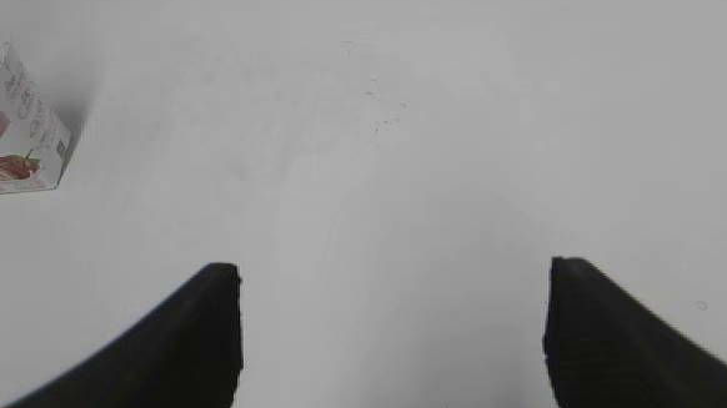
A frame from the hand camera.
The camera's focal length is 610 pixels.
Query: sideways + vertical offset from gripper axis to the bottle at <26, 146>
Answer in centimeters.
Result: left 22.4; down 6.7
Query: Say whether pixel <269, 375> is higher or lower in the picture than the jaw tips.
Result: lower
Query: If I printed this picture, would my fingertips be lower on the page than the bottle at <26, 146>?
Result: yes
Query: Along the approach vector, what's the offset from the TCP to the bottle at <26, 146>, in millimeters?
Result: 264
